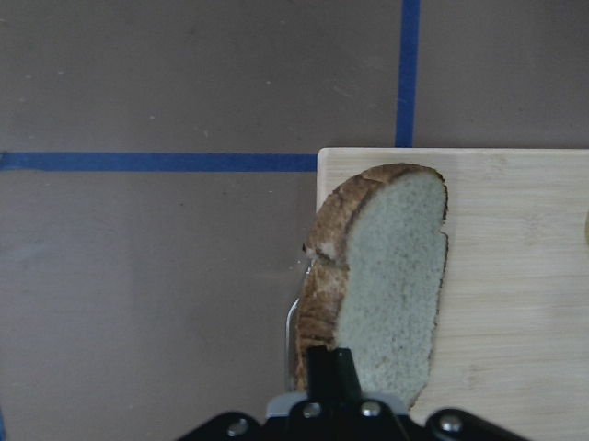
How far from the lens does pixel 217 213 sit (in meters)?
0.239

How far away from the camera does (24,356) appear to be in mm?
247

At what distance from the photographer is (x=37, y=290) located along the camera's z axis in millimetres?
239

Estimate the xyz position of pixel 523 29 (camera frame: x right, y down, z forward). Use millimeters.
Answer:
(124, -104, 232)

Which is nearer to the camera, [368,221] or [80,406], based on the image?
[368,221]

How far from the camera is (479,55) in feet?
0.764

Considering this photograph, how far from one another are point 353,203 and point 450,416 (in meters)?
0.078

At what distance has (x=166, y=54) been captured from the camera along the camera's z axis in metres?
0.218

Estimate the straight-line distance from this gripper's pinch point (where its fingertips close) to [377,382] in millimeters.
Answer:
31

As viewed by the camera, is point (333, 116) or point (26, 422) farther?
point (26, 422)

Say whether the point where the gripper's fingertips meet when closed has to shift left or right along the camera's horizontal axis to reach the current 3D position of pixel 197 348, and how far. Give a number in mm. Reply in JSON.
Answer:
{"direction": "left", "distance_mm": 71}

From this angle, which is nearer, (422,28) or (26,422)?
(422,28)

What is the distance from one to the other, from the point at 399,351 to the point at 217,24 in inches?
7.14

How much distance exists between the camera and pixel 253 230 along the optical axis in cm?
24.3

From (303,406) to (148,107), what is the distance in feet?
0.566

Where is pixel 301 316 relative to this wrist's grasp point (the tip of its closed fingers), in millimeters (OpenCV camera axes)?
(-10, -21, 2)

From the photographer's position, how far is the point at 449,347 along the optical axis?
0.815 ft

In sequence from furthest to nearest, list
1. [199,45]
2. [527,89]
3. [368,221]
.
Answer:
1. [527,89]
2. [199,45]
3. [368,221]

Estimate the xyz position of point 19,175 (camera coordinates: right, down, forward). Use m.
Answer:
(-0.145, -0.024, 0.224)

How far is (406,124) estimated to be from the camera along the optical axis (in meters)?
0.238

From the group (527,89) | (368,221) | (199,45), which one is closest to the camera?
(368,221)

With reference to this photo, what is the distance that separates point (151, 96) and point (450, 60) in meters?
0.161

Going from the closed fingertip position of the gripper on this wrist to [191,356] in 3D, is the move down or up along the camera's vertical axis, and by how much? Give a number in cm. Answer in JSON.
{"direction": "down", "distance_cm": 2.4}

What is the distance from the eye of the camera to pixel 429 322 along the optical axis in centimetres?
20.1

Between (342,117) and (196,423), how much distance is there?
205 mm

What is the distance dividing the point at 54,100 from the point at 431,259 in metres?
0.202

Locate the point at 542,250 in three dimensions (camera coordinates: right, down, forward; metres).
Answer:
(0.142, 0.017, 0.247)
